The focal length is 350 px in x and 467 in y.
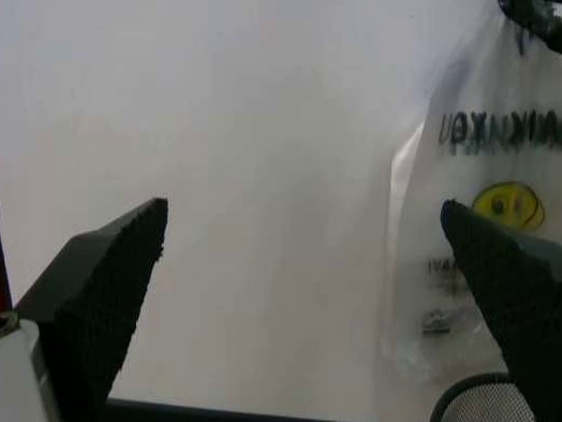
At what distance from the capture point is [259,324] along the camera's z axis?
1.816 feet

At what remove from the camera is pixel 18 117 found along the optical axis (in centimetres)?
53.9

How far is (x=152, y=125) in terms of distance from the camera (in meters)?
0.518

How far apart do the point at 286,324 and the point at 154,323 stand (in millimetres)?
221

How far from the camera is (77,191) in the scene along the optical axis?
550mm

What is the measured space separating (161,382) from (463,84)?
57.4 centimetres

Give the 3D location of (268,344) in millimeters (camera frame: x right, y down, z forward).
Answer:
(-19, 160, 558)

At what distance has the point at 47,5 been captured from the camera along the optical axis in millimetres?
503

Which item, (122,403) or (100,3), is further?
(122,403)

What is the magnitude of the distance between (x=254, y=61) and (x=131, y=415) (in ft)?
1.623

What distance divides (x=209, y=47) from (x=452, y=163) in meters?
0.349

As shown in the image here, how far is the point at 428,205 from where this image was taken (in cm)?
45.9

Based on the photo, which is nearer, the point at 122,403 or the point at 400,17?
the point at 400,17

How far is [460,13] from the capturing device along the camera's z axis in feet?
1.479

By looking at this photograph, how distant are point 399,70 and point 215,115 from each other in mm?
261

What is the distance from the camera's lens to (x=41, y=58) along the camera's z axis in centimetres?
51.8

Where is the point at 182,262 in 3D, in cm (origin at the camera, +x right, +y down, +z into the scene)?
(-15.5, 6.1, 55.1)

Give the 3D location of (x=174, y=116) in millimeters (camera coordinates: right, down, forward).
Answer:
(-158, -105, 513)

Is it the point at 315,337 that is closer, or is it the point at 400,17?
the point at 400,17

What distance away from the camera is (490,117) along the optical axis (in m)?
0.439

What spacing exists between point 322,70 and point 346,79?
35 millimetres
